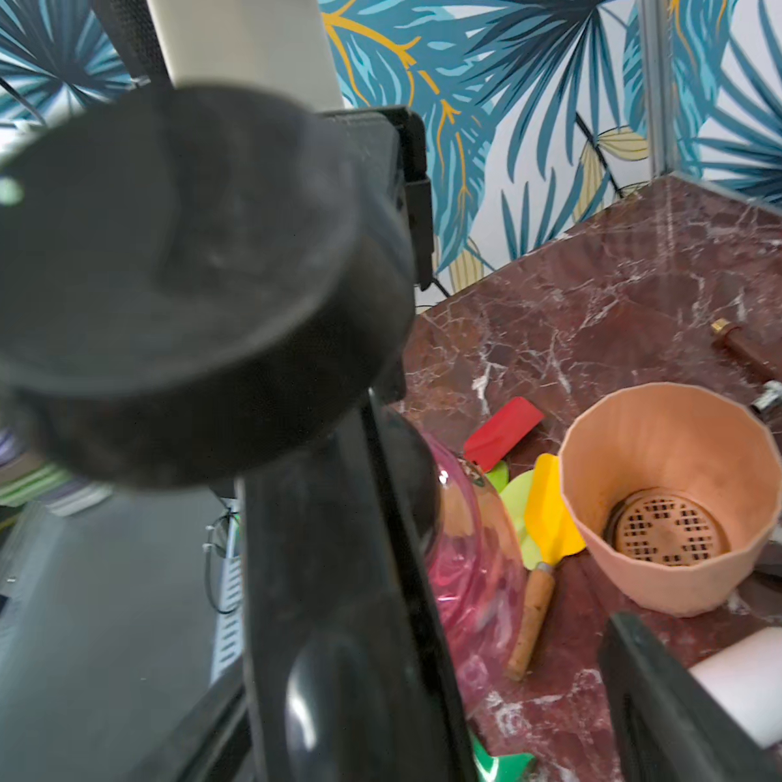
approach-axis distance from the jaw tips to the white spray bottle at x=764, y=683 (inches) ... 4.0
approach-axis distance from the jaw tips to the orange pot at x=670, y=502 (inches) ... 9.3
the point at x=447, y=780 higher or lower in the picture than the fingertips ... lower
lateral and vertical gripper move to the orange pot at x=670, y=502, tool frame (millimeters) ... right: 186 / down: 167
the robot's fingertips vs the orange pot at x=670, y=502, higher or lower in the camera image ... lower
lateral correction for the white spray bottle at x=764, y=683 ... right
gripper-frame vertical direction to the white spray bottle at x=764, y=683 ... down
